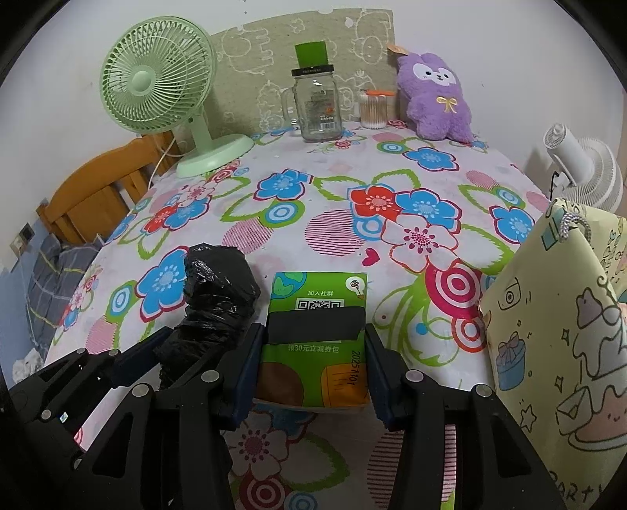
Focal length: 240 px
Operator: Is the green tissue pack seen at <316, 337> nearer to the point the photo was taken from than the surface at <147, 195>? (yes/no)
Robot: Yes.
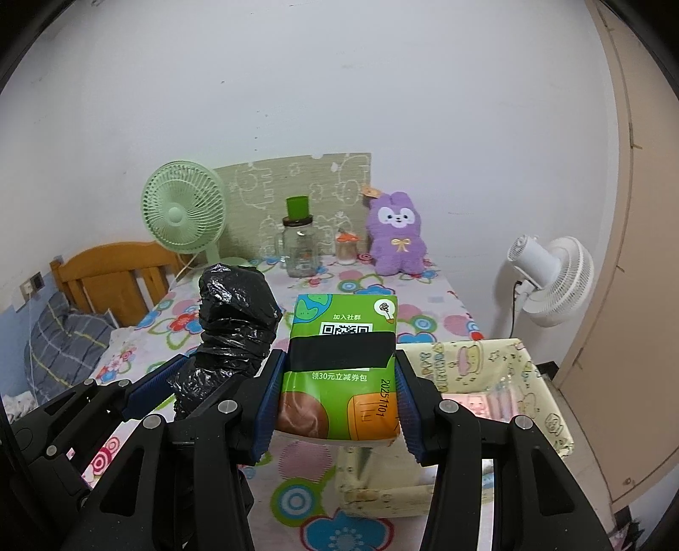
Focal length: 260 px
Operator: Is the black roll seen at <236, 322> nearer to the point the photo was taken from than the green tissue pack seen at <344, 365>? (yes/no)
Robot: No.
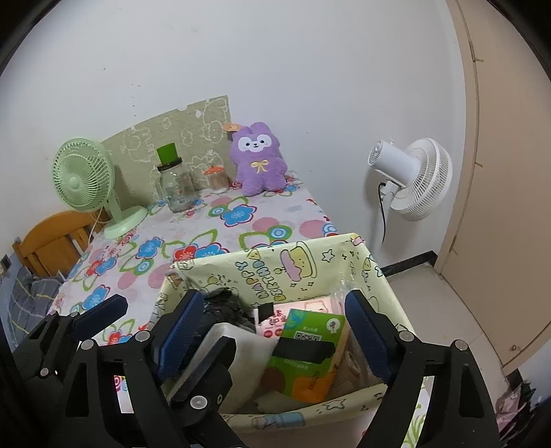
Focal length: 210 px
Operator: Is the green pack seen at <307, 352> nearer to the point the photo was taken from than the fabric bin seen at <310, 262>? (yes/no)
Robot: Yes.
